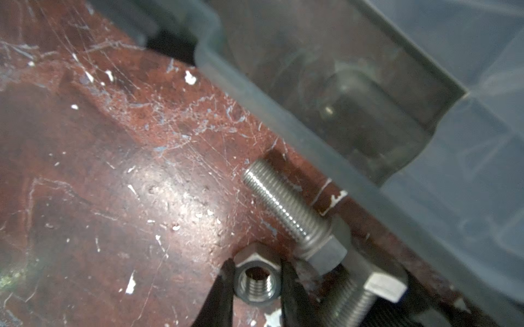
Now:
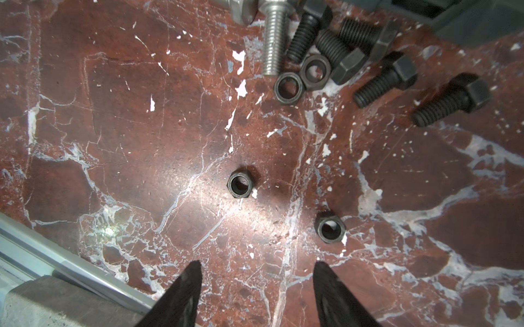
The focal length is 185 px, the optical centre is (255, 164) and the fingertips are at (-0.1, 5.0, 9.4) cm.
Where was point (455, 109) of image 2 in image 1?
out of view
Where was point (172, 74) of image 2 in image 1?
[174, 259]
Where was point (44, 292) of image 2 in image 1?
out of view
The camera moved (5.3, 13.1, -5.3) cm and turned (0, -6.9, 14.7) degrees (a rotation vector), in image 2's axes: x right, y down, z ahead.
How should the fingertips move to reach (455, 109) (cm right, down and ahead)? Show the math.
Same point in image 1: out of view, so can't triangulate
Depth by eye: about 11.8 cm
Right of the camera: about 12.8 cm
Down from the camera: about -3.3 cm
Offset = (right, down, depth) - fingertips = (12.8, -3.3, 11.8) - (-0.1, 5.0, 9.4) = (12.9, -8.3, 2.4) cm
Is that point where the fingertips would close? no
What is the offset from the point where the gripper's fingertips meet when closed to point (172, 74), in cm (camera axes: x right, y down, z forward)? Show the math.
Same point in image 1: (174, 259)
Lens distortion: small
Without the rotation = (174, 259) rotated by (0, 6.9, -14.7) degrees = (224, 270)
Disparity in y = 270 - 74 = 196 px
Pixels from centre = 270 - 164 = 106 px
Depth = (focal length * move down - pixels from centre * move ahead) / disparity = (185 * 13.1 - 106 * (-5.3)) / 196 = (2423.5 - (-561.8)) / 196 = 2985.3 / 196 = 15.2 cm
Right of the camera: about -6.8 cm
Down from the camera: about -7.0 cm
Offset = (right, down, depth) - fingertips = (-6.8, -7.0, 15.2) - (-0.1, 5.0, 9.4) = (-6.7, -12.0, 5.8) cm
Is that point where the fingertips would close? no
